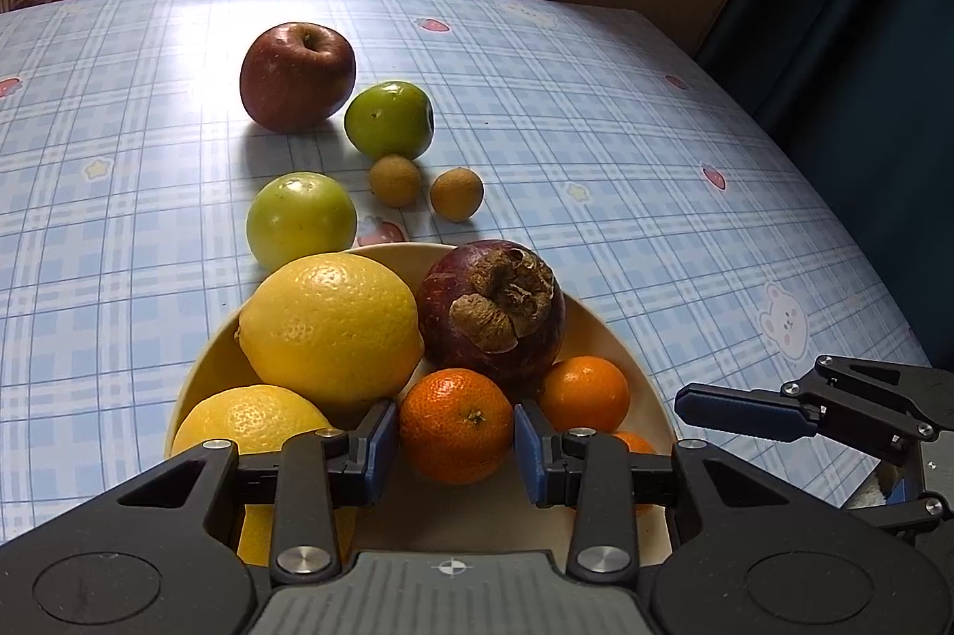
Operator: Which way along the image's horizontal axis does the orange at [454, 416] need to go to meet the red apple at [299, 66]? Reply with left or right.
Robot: Left
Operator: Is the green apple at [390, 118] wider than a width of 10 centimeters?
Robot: No
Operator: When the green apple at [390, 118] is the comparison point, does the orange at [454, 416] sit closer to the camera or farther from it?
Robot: Closer
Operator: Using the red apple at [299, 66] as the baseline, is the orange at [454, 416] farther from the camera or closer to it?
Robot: Closer
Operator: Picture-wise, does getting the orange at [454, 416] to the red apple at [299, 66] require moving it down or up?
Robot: Up
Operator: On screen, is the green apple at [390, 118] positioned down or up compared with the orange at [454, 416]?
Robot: Up
